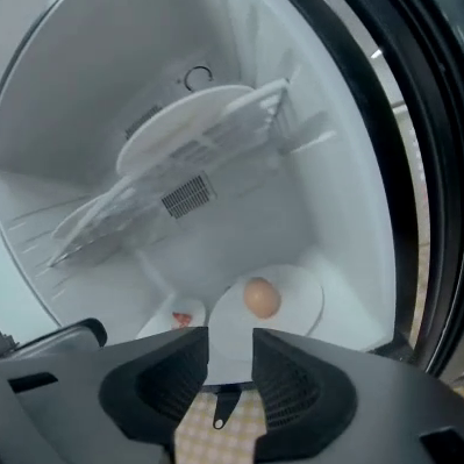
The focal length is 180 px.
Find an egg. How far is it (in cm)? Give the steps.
Pixel: (261, 295)
Endpoints: (246, 283), (276, 313)
Span in the image = √((276 − 246)² + (313 − 283)²) = 42 px
Actual span ≈ 5.1 cm
Distance = focal length × actual span / span in the image = 180 × 5.1 / 42 = 21.9 cm
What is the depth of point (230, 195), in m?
0.292
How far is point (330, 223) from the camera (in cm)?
16.3
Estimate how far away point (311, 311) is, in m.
0.179
